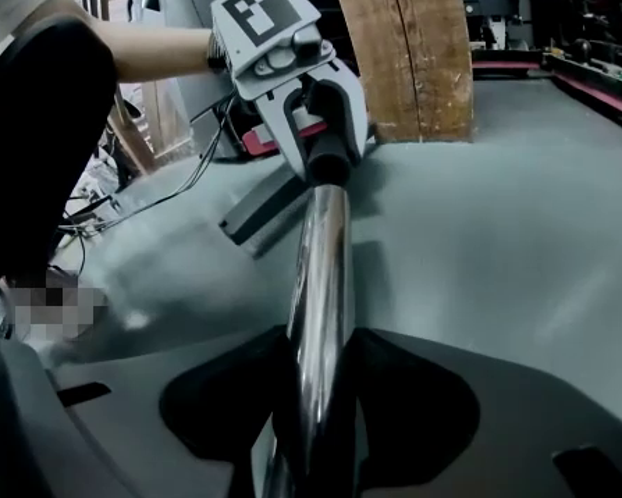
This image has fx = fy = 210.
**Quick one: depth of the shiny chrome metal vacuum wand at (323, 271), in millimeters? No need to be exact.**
110

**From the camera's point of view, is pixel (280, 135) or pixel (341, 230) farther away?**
pixel (280, 135)

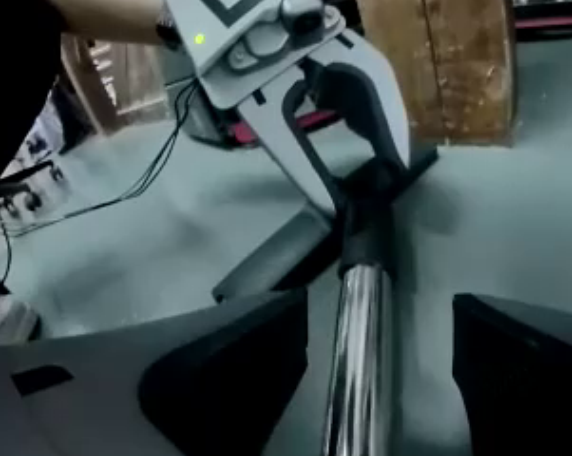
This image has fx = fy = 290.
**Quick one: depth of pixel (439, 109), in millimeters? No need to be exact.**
265

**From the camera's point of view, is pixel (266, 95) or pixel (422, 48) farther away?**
pixel (422, 48)

